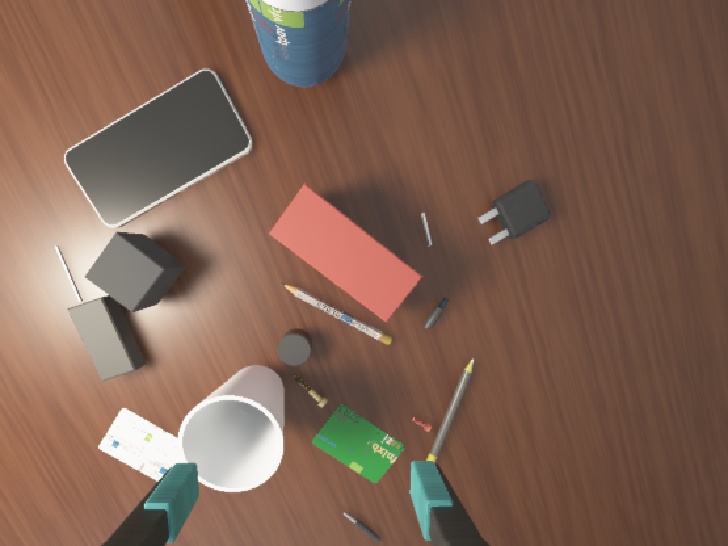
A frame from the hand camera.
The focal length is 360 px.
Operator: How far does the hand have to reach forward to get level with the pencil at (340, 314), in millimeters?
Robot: 239 millimeters ahead.
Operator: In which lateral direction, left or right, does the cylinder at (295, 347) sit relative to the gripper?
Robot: Should be left.
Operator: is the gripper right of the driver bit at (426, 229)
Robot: No
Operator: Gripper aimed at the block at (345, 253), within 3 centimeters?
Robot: No
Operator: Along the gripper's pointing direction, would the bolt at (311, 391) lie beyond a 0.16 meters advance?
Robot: Yes
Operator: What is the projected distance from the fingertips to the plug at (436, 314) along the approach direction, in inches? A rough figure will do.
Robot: Approx. 9 inches.
